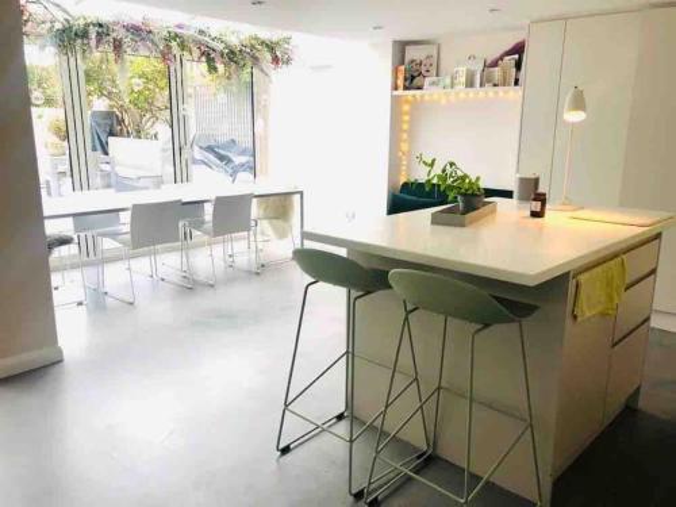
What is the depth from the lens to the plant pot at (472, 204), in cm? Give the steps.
Opposite edges: (457, 201), (484, 201)
Actual size across the view ≈ 12.7 cm
Apparent size = 484 - 457 = 27 px
Focal length ≈ 550 px
Depth = focal length * actual size / apparent size = 550 * 12.7 / 27 = 258.7 cm
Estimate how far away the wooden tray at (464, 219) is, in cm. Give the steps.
Opposite edges: (430, 218), (496, 210)
Actual size across the view ≈ 30.0 cm
Apparent size = sqrt((496 - 430)^2 + (218 - 210)^2) = 66 px
Depth = focal length * actual size / apparent size = 550 * 30.0 / 66 = 250.0 cm
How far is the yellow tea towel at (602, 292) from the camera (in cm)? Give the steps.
Opposite edges: (623, 256), (576, 320)
Actual size across the view ≈ 31.2 cm
Apparent size = sqrt((623 - 576)^2 + (320 - 256)^2) = 79 px
Depth = focal length * actual size / apparent size = 550 * 31.2 / 79 = 217.2 cm
